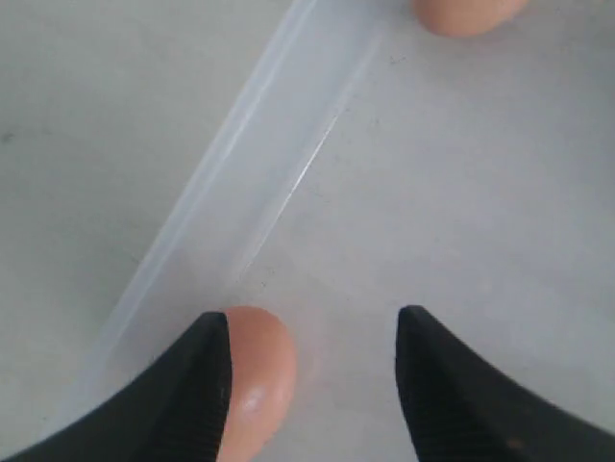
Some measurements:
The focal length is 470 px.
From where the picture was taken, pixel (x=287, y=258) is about 186 mm away.
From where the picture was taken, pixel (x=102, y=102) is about 216 mm away.
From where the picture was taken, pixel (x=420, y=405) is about 101 mm away.
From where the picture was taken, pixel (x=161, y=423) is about 72 mm away.
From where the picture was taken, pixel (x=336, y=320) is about 179 mm away.
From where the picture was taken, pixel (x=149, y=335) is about 197 mm away.
